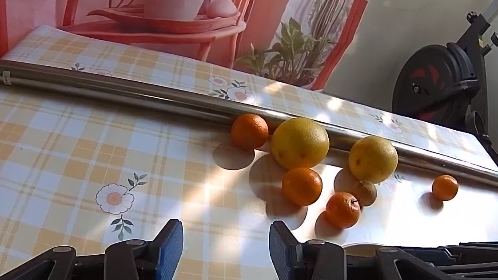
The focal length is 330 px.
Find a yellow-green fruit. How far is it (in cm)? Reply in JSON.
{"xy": [300, 142], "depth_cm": 31.4}
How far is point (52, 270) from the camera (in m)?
0.079
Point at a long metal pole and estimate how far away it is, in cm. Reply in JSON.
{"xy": [78, 83], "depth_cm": 32.3}
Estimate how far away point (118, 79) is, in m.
0.335
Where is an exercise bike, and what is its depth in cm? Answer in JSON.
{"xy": [441, 85], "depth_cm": 112.9}
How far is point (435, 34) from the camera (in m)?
1.339
